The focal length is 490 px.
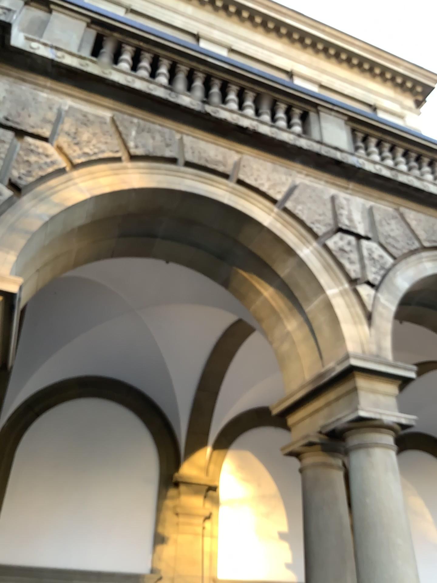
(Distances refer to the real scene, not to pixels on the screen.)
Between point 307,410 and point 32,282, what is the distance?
2.50 metres

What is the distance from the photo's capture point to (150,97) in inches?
172

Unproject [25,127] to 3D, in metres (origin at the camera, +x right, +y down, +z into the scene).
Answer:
(-1.47, -1.20, 3.73)

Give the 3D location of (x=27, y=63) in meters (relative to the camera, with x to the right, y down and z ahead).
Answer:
(-1.58, -1.84, 4.07)

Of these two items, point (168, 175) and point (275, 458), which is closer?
point (168, 175)

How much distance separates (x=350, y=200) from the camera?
4816 millimetres

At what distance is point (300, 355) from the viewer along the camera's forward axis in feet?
14.9

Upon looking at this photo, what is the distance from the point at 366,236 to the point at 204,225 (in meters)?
1.53

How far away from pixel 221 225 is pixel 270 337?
4.19 ft

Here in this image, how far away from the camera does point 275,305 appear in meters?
4.76

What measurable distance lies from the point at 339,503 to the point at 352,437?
690mm

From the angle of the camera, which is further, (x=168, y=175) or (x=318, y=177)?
(x=318, y=177)

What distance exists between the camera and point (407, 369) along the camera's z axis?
3.85 m

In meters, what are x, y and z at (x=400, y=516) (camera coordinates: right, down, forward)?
(1.18, 1.49, 3.15)

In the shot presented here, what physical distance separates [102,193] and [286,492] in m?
2.88

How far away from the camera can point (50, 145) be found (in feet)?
12.3

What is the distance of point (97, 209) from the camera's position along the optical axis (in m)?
3.88

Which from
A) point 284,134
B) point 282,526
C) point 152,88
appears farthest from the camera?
point 284,134

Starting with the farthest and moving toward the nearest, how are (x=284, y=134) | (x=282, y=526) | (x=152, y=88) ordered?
(x=284, y=134) → (x=152, y=88) → (x=282, y=526)

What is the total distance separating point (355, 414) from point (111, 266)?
8.70ft

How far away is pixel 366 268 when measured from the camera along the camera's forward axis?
4418 mm

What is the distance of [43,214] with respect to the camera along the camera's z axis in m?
3.48

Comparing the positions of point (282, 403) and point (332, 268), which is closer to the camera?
point (332, 268)
